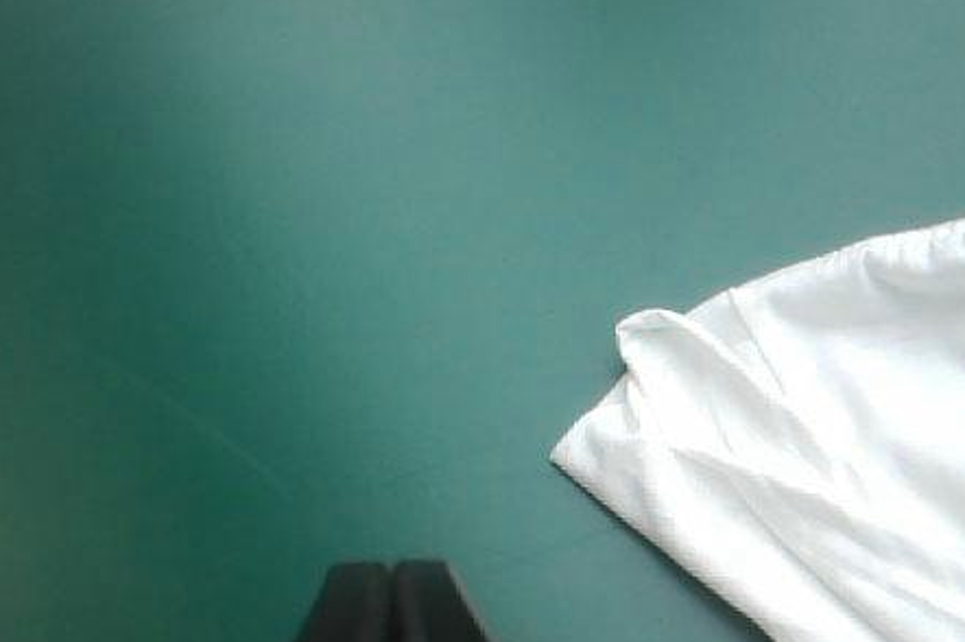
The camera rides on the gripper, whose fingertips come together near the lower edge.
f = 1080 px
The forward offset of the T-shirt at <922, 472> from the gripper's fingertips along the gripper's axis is 0.210 m.
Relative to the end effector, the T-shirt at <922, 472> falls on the right.
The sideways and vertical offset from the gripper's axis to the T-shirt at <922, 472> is 0.171 m to the right and 0.087 m down.
